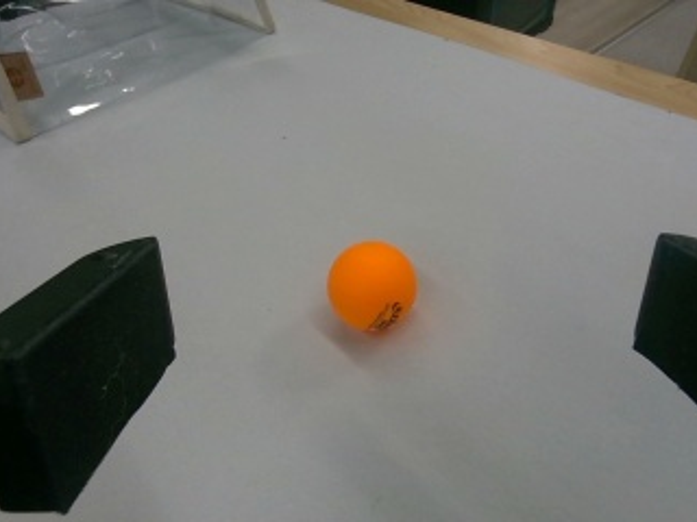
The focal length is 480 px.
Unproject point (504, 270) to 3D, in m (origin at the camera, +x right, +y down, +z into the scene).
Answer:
(0.080, 0.005, 0.239)

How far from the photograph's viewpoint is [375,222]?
27.1 centimetres

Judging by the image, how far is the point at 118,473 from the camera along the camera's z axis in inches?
7.27

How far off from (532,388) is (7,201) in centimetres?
32.7

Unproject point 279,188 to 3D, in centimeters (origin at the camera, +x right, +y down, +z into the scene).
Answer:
(-4.2, -4.6, 29.8)

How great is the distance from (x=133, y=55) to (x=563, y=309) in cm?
43.2

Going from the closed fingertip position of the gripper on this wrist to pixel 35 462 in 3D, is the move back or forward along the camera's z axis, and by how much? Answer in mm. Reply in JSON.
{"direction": "back", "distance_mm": 52}

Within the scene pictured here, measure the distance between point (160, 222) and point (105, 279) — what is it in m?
0.224

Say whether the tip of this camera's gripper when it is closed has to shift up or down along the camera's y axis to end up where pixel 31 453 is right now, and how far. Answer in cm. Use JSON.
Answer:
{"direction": "down", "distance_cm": 1.7}

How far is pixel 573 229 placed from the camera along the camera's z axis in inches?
10.06

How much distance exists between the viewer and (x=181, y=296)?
0.797 feet

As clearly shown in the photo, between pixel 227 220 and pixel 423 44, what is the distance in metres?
0.265

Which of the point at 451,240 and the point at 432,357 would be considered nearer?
the point at 432,357

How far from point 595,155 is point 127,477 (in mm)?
310

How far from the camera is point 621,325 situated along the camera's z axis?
8.33 inches

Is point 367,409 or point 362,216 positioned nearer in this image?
point 367,409

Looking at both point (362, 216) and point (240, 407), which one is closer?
point (240, 407)

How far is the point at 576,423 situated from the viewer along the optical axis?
7.21 inches

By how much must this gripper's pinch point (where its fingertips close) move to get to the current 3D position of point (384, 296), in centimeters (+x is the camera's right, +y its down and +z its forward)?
(0.1, 0.8, 8.5)

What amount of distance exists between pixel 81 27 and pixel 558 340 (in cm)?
55.0

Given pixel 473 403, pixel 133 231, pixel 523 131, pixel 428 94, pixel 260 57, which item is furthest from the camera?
pixel 260 57

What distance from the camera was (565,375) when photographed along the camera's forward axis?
0.197 m

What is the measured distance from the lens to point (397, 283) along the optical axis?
0.652 ft

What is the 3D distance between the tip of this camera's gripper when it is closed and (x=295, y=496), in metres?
0.106

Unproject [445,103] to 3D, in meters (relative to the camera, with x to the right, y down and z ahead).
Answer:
(0.074, -0.120, 0.356)

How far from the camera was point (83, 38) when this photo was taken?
0.479 metres

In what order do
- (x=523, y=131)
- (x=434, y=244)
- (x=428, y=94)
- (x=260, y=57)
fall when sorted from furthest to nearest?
(x=260, y=57)
(x=428, y=94)
(x=523, y=131)
(x=434, y=244)
